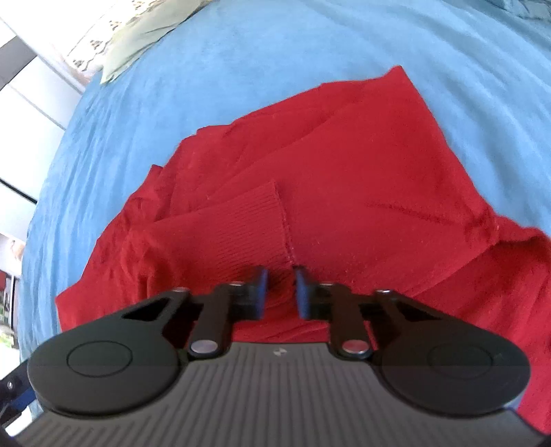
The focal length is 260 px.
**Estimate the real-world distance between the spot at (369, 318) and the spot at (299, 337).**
Roughly 5.6 centimetres

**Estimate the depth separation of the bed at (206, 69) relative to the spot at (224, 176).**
Roughly 17.6 centimetres

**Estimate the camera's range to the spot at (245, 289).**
Roughly 9.9 centimetres

